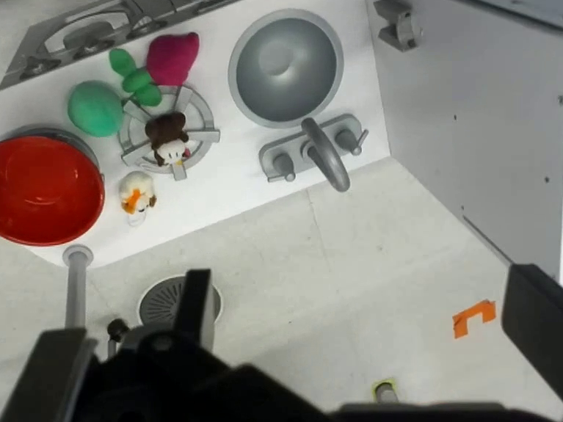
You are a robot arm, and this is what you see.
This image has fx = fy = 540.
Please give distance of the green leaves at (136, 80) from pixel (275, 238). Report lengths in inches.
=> Approximately 30.9 in.
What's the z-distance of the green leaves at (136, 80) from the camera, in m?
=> Approximately 0.670 m.
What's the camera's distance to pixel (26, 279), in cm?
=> Approximately 129.6 cm.
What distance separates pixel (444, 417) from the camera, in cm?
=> Approximately 9.6 cm.
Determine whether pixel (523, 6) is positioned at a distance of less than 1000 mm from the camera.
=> Yes.
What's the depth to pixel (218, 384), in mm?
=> Approximately 94 mm.
